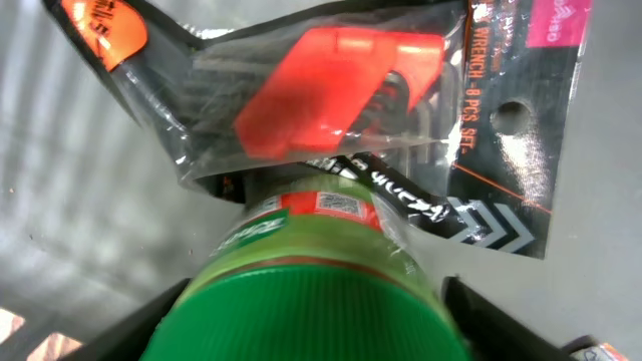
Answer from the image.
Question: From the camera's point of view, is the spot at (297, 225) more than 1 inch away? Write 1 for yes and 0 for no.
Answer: 1

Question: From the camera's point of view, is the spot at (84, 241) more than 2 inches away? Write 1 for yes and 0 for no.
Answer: 1

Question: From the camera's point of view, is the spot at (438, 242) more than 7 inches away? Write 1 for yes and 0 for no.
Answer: 0

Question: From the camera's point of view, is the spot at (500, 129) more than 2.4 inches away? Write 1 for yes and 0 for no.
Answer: 1

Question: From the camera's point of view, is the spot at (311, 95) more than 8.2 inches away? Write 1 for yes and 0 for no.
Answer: 0

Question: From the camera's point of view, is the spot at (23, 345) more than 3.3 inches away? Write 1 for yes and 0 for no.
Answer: 1

